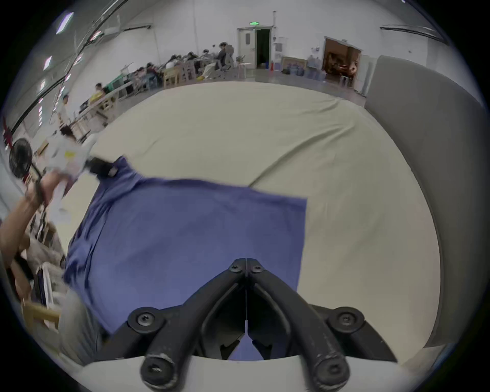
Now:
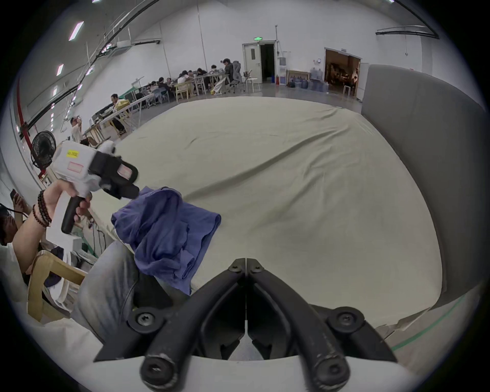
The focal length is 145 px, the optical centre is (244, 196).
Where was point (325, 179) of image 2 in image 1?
[326, 220]
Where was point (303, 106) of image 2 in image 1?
[298, 95]
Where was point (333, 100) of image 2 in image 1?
[330, 90]
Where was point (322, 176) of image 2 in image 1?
[321, 216]
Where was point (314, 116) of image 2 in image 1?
[312, 108]
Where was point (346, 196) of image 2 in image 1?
[351, 250]
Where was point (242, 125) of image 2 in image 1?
[215, 120]
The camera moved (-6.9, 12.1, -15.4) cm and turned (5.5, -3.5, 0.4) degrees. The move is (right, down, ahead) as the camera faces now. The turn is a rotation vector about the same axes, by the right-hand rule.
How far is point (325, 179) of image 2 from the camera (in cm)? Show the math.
Same point in image 1: (326, 220)
Lens distortion: too large to triangulate
Depth by eye ≈ 38.9 cm
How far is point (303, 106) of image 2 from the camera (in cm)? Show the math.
Same point in image 1: (298, 95)
Lens distortion: too large to triangulate
Depth by eye ≈ 90.1 cm
